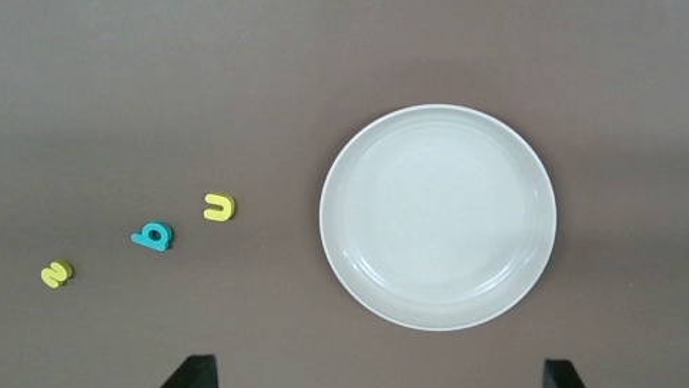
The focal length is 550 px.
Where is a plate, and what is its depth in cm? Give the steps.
Position in the image: (438, 210)
Endpoints: (320, 217), (555, 217)
Apparent size = 555 - 320 = 235 px
Actual size: about 19.7 cm
Distance from the camera = focal length * actual size / apparent size = 550 * 19.7 / 235 = 46.1 cm
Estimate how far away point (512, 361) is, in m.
0.514
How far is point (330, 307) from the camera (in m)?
0.509
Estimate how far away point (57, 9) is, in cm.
46.1
